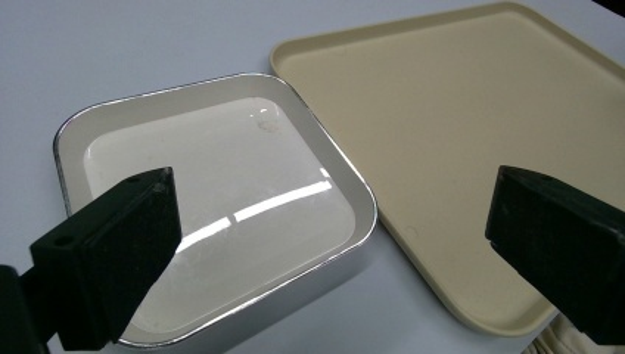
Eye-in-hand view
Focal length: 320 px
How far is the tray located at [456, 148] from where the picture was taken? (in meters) 0.252 meters
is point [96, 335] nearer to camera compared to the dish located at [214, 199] yep
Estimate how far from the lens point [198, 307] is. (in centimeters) 15.5 centimeters
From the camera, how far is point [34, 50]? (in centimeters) 23.6 centimeters
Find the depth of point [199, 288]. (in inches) 6.3 inches
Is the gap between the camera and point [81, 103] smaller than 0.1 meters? nope
